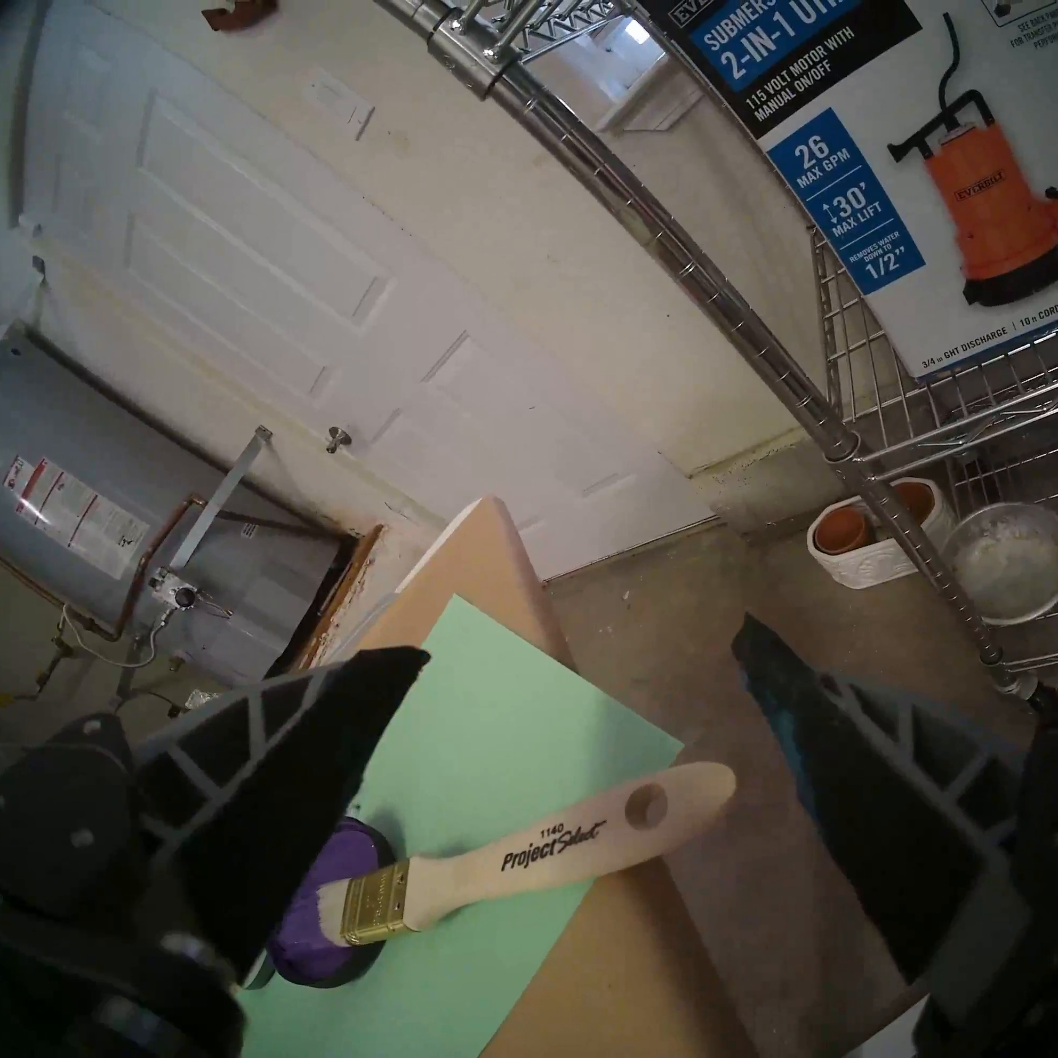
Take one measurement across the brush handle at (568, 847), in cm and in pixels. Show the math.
Actual span ≈ 1.9 cm
Edge pixels: (556, 812), (580, 879)
Span in pixels = √((580 - 556)² + (879 - 812)²) = 71 px
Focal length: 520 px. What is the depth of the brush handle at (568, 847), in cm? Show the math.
Distance = focal length × actual span / span in pixels = 520 × 1.9 / 71 = 13.9 cm
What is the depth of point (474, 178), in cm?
78.1
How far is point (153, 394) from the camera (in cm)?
149.8
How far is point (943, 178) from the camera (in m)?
0.257
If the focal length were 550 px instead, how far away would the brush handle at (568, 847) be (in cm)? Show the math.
Distance = focal length × actual span / span in pixels = 550 × 1.9 / 71 = 14.7 cm
